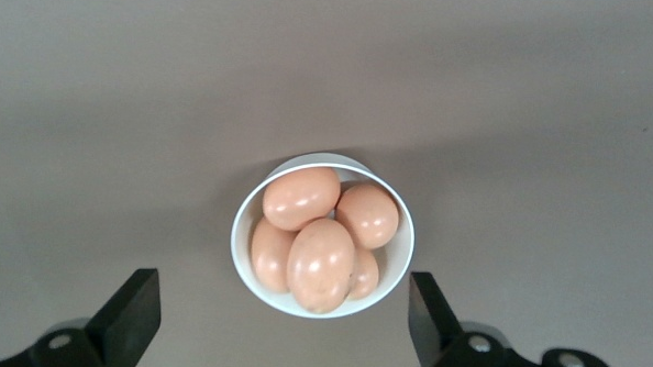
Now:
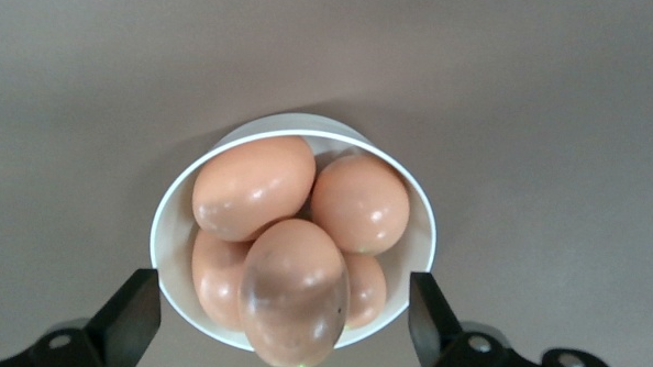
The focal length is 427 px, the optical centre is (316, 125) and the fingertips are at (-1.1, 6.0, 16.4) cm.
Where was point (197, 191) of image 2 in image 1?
[266, 197]
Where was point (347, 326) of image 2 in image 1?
[350, 297]
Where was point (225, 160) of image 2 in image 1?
[285, 180]
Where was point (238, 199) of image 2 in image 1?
[292, 203]
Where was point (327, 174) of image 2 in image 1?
[347, 193]
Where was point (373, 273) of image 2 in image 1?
[371, 262]
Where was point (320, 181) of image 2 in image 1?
[342, 197]
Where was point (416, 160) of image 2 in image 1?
[405, 190]
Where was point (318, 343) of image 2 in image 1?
[332, 300]
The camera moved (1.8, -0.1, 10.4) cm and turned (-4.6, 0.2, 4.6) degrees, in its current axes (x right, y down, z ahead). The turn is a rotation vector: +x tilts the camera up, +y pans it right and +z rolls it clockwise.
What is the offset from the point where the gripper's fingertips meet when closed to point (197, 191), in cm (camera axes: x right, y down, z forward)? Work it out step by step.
In image 1: (266, 197)
Lens distortion: small
Without the rotation = (266, 197) rotated by (4.6, -0.2, -4.6) degrees = (270, 166)
Parallax in x = 270 − 197 = 73 px
Pixels from centre = 270 − 316 = -46 px
Depth = (focal length × move right − pixels from centre × move ahead) ÷ parallax = (427 × 1.8 − (-46) × 10.4) ÷ 73 = (768.6 − (-478.4)) ÷ 73 = 1247 ÷ 73 = 17.1 cm
Right of the camera = (x − centre x) × depth ÷ focal length = (197 − 316) × 17.1 ÷ 427 = -4.8 cm
Down from the camera = (y − centre y) × depth ÷ focal length = (191 − 125) × 17.1 ÷ 427 = 2.6 cm
Offset = (right, down, depth) − fingertips = (-4.8, 2.6, 17.1) − (-1.1, 6.0, 16.4) = (-3.7, -3.4, 0.7) cm
Is that point where the fingertips would close? no
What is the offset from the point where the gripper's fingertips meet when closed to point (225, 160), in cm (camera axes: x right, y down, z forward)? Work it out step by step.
In image 1: (285, 180)
Lens distortion: small
Without the rotation = (285, 180) rotated by (4.6, -0.2, -4.6) degrees = (287, 148)
Parallax in x = 287 − 225 = 62 px
Pixels from centre = 287 − 316 = -29 px
Depth = (focal length × move right − pixels from centre × move ahead) ÷ parallax = (427 × 1.8 − (-29) × 10.4) ÷ 62 = (768.6 − (-301.6)) ÷ 62 = 1070.2 ÷ 62 = 17.3 cm
Right of the camera = (x − centre x) × depth ÷ focal length = (225 − 316) × 17.3 ÷ 427 = -3.7 cm
Down from the camera = (y − centre y) × depth ÷ focal length = (160 − 125) × 17.3 ÷ 427 = 1.4 cm
Offset = (right, down, depth) − fingertips = (-3.7, 1.4, 17.3) − (-1.1, 6.0, 16.4) = (-2.6, -4.6, 0.9) cm
Is that point where the fingertips would close? no
